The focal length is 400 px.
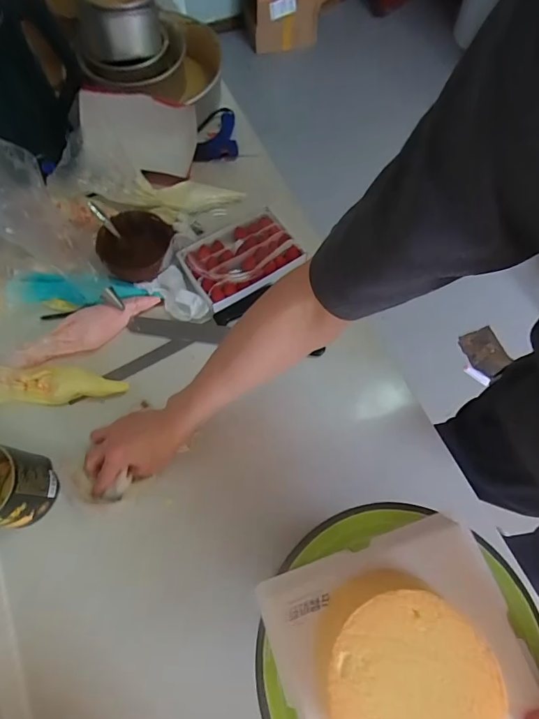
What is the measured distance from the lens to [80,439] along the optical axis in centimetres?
65.7

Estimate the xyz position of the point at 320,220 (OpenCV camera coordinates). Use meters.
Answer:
(0.142, -0.385, 1.113)

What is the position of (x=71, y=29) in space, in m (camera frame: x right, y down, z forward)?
(-0.357, -0.595, 0.726)

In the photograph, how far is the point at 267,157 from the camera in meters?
0.87

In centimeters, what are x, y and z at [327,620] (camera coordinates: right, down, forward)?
(5.6, 25.4, 39.1)

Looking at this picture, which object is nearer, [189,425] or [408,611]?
[408,611]

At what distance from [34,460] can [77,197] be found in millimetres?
471

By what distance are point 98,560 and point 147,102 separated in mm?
750

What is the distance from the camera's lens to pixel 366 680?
1.059 feet

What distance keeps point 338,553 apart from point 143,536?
14.48 inches

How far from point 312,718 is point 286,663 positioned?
4.7cm

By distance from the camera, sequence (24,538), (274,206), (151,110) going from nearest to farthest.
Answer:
(24,538), (151,110), (274,206)

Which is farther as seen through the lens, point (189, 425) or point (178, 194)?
point (178, 194)

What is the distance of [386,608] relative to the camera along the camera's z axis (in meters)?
0.34

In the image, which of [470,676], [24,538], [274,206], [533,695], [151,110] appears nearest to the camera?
[470,676]

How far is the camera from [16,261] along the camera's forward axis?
2.137 ft

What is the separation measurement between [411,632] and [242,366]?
27.3cm

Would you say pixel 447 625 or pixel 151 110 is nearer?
pixel 447 625

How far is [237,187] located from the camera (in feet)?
3.00

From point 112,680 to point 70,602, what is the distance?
0.12m

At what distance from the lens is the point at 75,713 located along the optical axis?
1.724 feet

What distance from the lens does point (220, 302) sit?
65.5cm

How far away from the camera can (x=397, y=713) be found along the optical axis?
0.32m
